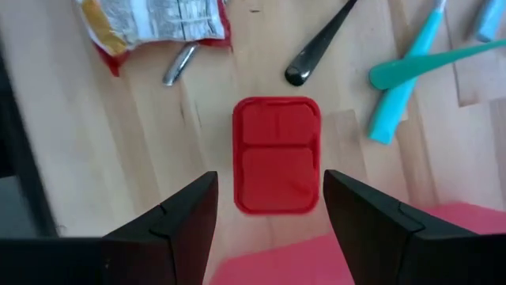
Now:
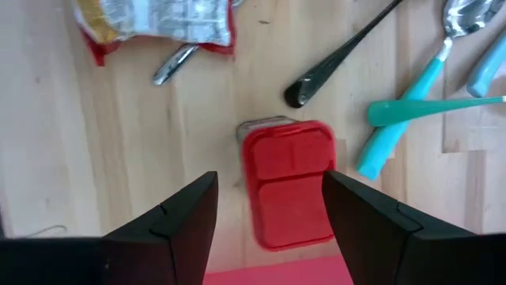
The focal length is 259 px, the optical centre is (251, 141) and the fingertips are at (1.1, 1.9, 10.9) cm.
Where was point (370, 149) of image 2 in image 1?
[380, 113]
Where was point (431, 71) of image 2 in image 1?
[430, 24]
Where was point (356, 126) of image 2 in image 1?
[363, 93]
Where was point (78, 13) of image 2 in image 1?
[91, 31]
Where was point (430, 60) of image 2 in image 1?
[428, 13]
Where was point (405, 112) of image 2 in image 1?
[409, 69]
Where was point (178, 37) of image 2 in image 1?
[178, 38]
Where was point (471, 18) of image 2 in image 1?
out of view
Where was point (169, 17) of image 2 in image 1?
[166, 21]
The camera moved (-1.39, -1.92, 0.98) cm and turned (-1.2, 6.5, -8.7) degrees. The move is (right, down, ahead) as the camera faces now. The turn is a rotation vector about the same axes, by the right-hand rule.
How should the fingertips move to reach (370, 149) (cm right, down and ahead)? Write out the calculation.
Match in image 1: (380, 113)
Lens distortion: small
With the camera's turn undone = (380, 113) rotated by (1.2, -6.5, 8.7) degrees = (348, 126)
Parallax in y = 126 - 149 = -23 px
Pixels from centre = 126 - 141 = -15 px
Depth = (focal length × move down - pixels from centre × move ahead) / parallax = (259 × (-1.92) - (-15) × 0.98) / (-23) = (-497.28 - (-14.7)) / (-23) = -482.58 / (-23) = 21.0 cm
Right of the camera = (x - centre x) × depth / focal length = (370 - 251) × 21.0 / 259 = 9.6 cm
Down from the camera = (y - centre y) × depth / focal length = (149 - 141) × 21.0 / 259 = 0.6 cm
From the fingertips = (right, down, depth) - fingertips = (9.6, 0.6, 21.0) - (1.1, 1.9, 10.9) = (8.5, -1.3, 10.1) cm
Between the fingers? no
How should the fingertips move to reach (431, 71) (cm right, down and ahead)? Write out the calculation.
Match in image 1: (430, 24)
Lens distortion: small
With the camera's turn undone = (430, 24) rotated by (1.2, -6.5, 8.7) degrees = (405, 51)
Parallax in x = 405 - 431 = -26 px
Pixels from centre = 405 - 251 = 154 px
Depth = (focal length × move right - pixels from centre × move ahead) / parallax = (259 × (-1.39) - 154 × 0.98) / (-26) = (-360.01 - 150.92) / (-26) = -510.93 / (-26) = 19.7 cm
Right of the camera ≈ 13.9 cm
Down from the camera ≈ -5.4 cm
From the fingertips = (right, down, depth) - fingertips = (13.9, -5.4, 19.7) - (1.1, 1.9, 10.9) = (12.8, -7.3, 8.8) cm
Between the fingers? no
